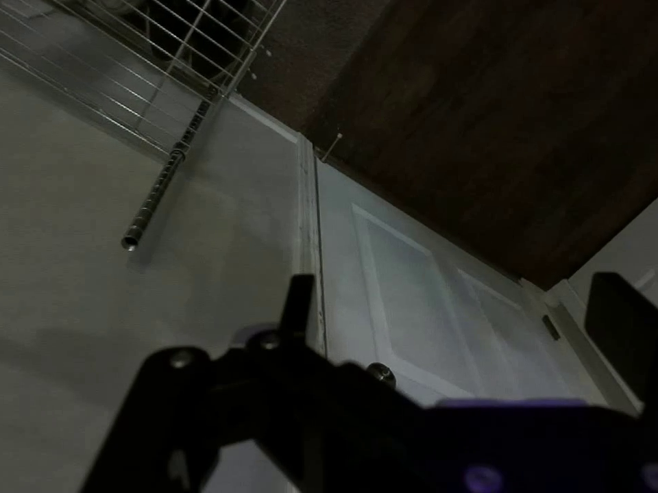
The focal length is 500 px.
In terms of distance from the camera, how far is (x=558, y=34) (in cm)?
137.8

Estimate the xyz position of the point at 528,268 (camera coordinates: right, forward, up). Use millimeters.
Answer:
(736, 1806, -82)

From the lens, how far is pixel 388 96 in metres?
1.45

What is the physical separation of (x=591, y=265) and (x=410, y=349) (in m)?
1.12

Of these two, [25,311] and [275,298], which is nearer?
[25,311]

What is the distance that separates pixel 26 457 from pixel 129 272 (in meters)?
0.28

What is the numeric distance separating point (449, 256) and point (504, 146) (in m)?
0.39

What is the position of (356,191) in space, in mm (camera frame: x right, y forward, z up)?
(82, 1501, 165)

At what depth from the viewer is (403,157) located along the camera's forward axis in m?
1.55

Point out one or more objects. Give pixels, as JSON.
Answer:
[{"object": "door knob", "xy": [382, 371]}]

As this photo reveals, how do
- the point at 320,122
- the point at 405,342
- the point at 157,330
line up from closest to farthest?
the point at 157,330 → the point at 405,342 → the point at 320,122

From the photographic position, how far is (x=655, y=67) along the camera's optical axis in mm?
1435

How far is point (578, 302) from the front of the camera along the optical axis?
175.3cm

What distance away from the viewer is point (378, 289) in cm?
111.5

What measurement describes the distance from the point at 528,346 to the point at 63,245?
1229mm

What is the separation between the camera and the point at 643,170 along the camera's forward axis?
161.3cm

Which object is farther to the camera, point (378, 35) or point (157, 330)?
point (378, 35)

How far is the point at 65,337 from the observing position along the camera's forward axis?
55.8 cm
